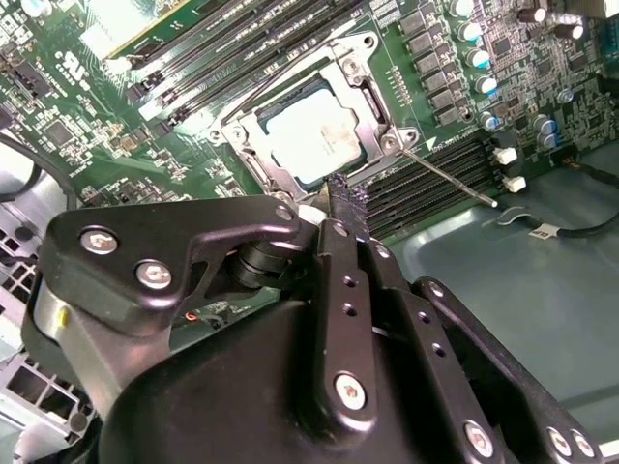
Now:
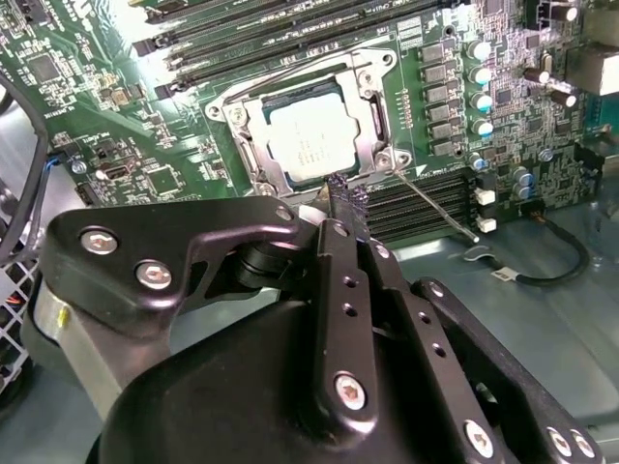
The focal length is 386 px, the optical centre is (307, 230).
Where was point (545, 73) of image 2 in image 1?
[541, 11]
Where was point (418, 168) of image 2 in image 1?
[428, 142]
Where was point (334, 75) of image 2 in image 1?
[318, 72]
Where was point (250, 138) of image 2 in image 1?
[253, 152]
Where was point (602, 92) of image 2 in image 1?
[607, 14]
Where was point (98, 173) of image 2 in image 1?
hidden
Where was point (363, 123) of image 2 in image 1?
[359, 111]
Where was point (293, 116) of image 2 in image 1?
[289, 120]
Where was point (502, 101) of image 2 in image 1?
[501, 51]
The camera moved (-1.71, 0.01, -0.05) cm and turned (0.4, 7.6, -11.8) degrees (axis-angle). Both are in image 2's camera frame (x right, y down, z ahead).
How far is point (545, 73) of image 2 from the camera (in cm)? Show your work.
Same point in image 1: (541, 11)
Lens distortion: small
Corrected for the turn = (541, 11) rotated by (-0.4, -7.6, 11.8) degrees = (511, 74)
Disparity in x = 511 - 545 = -34 px
Pixels from centre = 511 - 307 = 204 px
Depth = (focal length * move right - pixels from centre * move ahead) / disparity = (386 * (-1.71) - 204 * (-0.05)) / (-34) = (-660.06 - (-10.2)) / (-34) = -649.86 / (-34) = 19.1 cm
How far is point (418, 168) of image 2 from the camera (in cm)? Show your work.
Same point in image 1: (428, 142)
Lens distortion: small
Corrected for the turn = (428, 142) rotated by (-0.4, -7.6, 11.8) degrees = (388, 168)
Disparity in x = 388 - 418 = -30 px
Pixels from centre = 388 - 307 = 81 px
Depth = (focal length * move right - pixels from centre * move ahead) / disparity = (386 * (-1.71) - 81 * (-0.05)) / (-30) = (-660.06 - (-4.05)) / (-30) = -656.01 / (-30) = 21.9 cm
